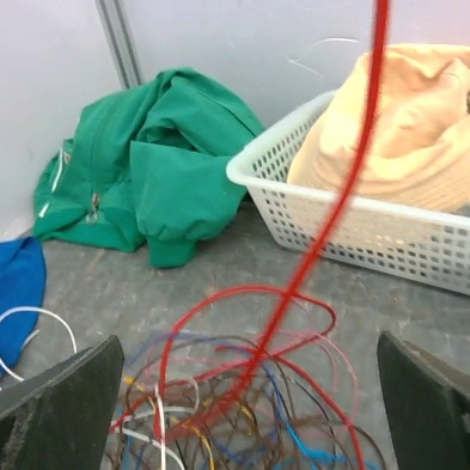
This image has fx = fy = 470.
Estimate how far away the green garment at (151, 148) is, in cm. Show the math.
Real span ~ 22.4 cm
Edges: (123, 250), (174, 69)
Span in pixels = sqrt((174 - 123)**2 + (250 - 69)**2) = 188 px
Distance = focal length * real span / span in pixels = 470 * 22.4 / 188 = 56.0 cm
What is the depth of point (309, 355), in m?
0.409
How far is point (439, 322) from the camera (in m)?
0.418
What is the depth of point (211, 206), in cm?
48.2
